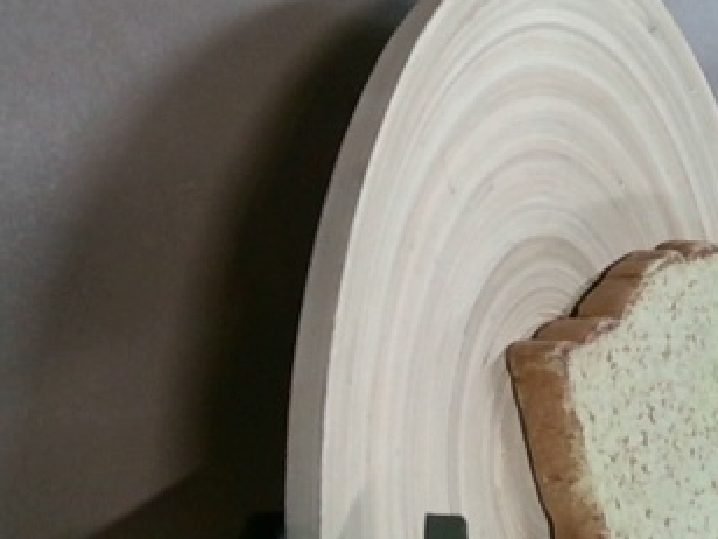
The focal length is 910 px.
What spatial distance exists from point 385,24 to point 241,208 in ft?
0.269

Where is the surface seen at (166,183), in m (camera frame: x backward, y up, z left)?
(-0.194, 0.018, 0.040)

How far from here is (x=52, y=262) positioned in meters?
0.172

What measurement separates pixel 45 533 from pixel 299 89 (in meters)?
0.119

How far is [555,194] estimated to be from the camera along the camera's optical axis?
28.1 centimetres

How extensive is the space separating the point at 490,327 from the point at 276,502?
7.9 centimetres

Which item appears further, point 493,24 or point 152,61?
point 493,24

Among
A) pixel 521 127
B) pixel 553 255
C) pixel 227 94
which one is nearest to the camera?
pixel 227 94

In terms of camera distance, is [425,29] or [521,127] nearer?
[425,29]

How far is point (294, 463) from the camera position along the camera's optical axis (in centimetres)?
15.2

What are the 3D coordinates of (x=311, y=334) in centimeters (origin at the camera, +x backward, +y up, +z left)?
(-15.8, -1.1, 0.8)

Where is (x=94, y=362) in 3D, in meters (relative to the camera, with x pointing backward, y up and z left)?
(-0.177, -0.018, 0.051)

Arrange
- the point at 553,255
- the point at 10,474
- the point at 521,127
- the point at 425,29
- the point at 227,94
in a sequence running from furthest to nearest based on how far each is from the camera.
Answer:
the point at 553,255 > the point at 521,127 > the point at 227,94 > the point at 425,29 > the point at 10,474

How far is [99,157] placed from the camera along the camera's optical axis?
18.1 cm

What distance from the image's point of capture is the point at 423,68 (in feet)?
0.615

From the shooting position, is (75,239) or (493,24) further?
(493,24)

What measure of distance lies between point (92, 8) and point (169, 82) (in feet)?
0.072

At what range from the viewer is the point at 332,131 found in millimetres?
237

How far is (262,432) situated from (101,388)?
0.045 metres

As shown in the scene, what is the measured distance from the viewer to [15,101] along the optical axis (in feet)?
0.552

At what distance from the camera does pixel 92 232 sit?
0.586 feet

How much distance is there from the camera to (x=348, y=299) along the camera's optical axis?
0.164 m

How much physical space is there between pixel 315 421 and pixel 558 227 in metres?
0.155
